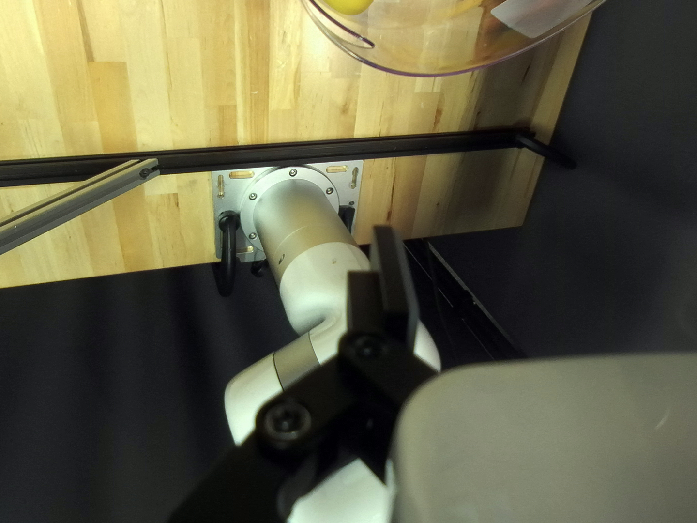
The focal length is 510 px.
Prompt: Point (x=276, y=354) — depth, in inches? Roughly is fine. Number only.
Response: 16

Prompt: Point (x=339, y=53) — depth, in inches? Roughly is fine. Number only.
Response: 22

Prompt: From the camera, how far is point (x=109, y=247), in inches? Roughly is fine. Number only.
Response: 23

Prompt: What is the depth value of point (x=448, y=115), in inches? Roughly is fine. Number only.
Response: 26

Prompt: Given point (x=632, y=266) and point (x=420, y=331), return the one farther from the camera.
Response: point (x=632, y=266)

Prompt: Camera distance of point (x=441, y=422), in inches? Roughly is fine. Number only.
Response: 3

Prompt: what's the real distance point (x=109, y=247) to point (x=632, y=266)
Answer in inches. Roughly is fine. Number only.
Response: 25

